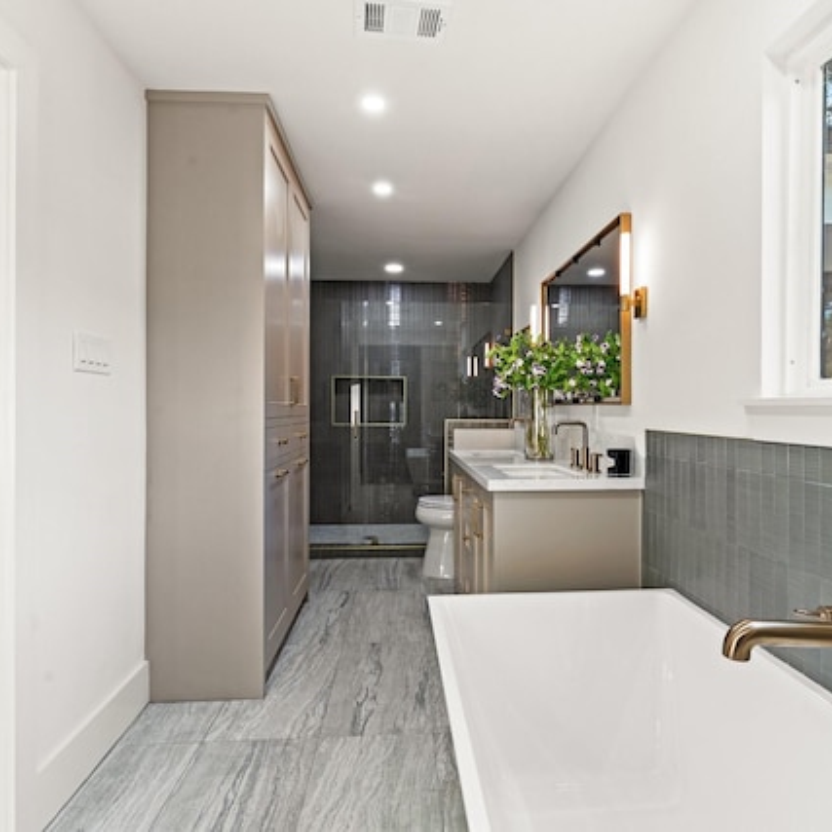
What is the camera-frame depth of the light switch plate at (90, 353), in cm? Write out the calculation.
Edges: (92, 333), (92, 374)
Real size parallel to the image plane ≈ 13.3 cm
Size in pixels = 374 - 333 = 41 px
Focal length ≈ 640 px
Distance = focal length × real size / size in pixels = 640 × 13.3 / 41 = 207.6 cm
